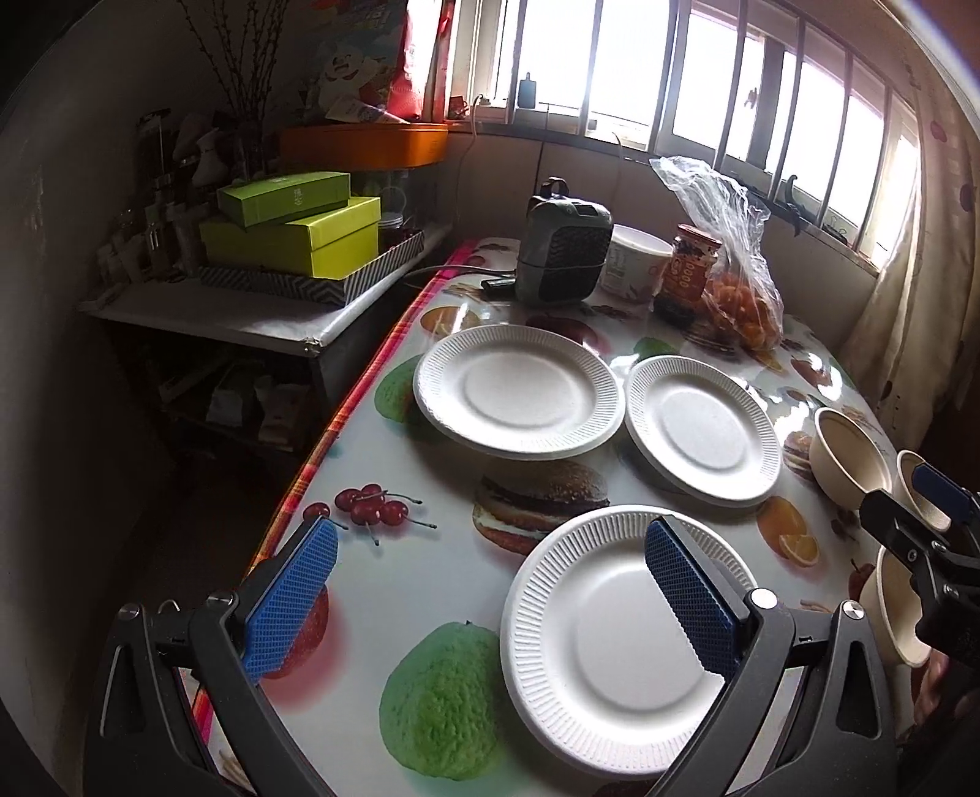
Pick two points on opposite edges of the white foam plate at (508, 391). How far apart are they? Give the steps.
Actual size ≈ 17.4 cm
Edge pixels: (413, 383), (624, 402)
Size in the image = √((624 - 413)² + (402 - 383)²) = 212 px
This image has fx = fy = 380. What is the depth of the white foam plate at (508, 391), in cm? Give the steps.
Depth = focal length · actual size / size in the image = 380 · 17.4 / 212 = 31.2 cm
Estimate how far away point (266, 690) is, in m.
0.134
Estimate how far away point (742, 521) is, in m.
0.239
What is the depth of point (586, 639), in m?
0.177
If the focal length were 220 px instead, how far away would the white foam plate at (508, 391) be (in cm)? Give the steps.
Depth = focal length · actual size / size in the image = 220 · 17.4 / 212 = 18.1 cm
